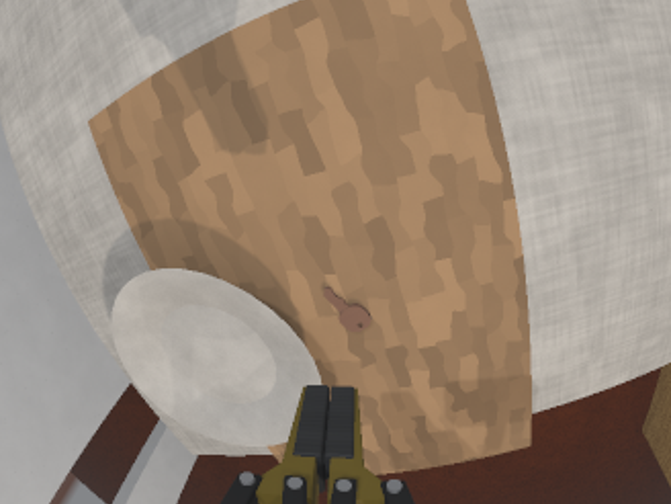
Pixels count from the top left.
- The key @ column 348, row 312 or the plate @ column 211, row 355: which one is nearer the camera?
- The key.
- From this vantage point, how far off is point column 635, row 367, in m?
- 0.218 meters.
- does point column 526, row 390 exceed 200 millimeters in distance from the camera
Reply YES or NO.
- YES.
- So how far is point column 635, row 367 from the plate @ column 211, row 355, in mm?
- 354 millimeters.
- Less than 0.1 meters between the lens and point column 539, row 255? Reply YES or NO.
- NO.
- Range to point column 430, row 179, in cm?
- 18.6 centimeters.
